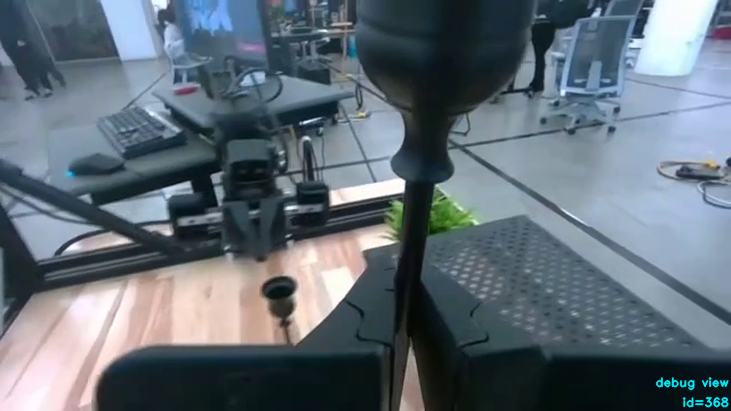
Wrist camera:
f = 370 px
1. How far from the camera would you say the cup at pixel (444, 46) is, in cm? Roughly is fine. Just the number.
6
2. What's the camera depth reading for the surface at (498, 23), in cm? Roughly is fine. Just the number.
6
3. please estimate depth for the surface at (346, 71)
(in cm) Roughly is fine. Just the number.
557
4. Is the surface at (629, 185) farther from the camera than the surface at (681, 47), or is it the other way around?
surface at (681, 47)
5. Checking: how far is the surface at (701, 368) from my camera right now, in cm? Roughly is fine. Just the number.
4
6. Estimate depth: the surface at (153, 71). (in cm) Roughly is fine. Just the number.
528
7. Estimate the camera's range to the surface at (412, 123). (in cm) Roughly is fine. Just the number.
8
